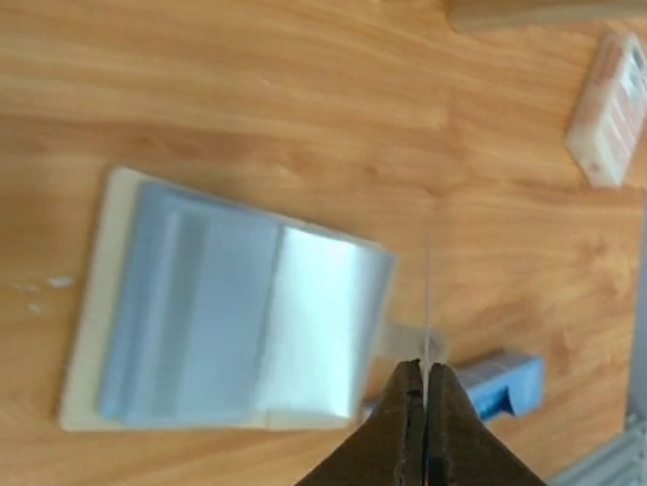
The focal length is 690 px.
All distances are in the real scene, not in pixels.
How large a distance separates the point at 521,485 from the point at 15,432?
0.238 m

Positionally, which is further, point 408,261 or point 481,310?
point 481,310

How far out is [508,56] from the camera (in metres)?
0.474

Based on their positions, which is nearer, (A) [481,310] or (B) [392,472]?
(B) [392,472]

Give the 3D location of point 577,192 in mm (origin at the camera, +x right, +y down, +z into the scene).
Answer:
(215, -43, 563)

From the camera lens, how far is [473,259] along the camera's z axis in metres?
0.467

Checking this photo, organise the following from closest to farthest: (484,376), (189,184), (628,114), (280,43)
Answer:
(189,184) → (280,43) → (484,376) → (628,114)

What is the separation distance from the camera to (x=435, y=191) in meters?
0.430

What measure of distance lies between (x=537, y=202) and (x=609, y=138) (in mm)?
87

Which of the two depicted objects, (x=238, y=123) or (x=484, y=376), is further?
(x=484, y=376)

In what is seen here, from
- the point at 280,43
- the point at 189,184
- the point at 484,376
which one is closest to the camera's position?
the point at 189,184

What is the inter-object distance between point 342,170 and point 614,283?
15.13 inches

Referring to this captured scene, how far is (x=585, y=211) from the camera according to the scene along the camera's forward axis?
1.891 ft

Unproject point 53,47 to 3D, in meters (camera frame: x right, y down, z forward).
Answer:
(-0.095, -0.069, 0.270)

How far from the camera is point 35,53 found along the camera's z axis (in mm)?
266

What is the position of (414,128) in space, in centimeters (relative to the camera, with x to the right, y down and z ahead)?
(5.5, -6.7, 41.1)

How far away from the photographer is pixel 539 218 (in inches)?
20.60

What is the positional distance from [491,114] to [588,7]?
118 millimetres

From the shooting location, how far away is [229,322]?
31.5 centimetres

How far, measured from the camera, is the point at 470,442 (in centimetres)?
9.5

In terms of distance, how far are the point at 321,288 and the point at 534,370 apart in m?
0.214

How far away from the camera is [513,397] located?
466mm

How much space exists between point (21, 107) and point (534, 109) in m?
0.357
